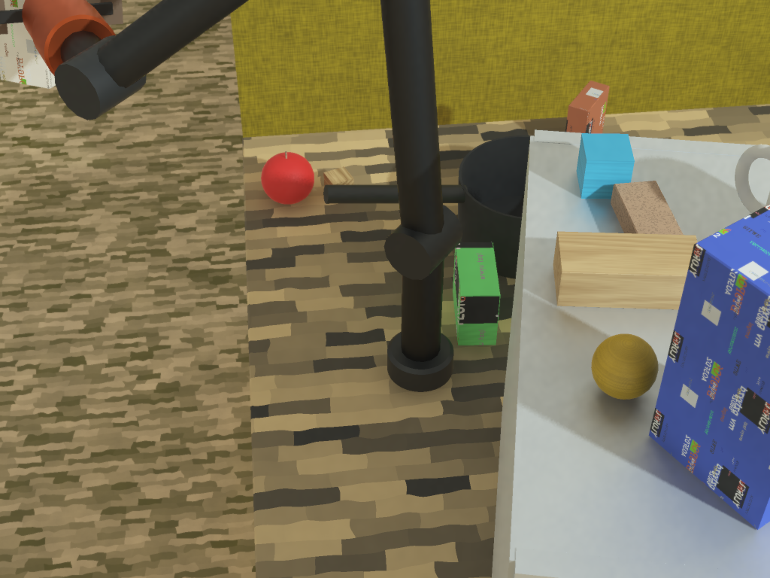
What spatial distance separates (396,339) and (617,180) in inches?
16.27

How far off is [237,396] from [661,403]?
1.433 metres

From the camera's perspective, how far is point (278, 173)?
143.4 centimetres

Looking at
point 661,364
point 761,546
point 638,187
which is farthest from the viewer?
point 638,187

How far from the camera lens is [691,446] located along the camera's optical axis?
2.260ft

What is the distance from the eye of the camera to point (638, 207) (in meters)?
0.865

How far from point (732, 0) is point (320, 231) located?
87.6 cm

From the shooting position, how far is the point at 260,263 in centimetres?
139.0

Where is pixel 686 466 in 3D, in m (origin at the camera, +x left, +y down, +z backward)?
(-0.187, 0.110, -0.701)

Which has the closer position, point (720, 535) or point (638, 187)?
point (720, 535)

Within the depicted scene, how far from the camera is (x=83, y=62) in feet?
3.261

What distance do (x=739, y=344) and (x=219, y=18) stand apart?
554 mm

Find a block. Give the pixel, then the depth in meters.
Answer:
(621, 269), 0.793 meters

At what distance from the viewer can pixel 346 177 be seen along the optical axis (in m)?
1.472

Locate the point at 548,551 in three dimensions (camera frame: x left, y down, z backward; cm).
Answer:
(-9.5, 15.2, -65.7)

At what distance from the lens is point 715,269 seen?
1.997ft

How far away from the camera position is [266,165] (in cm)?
144.9

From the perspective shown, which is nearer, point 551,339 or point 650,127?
point 551,339
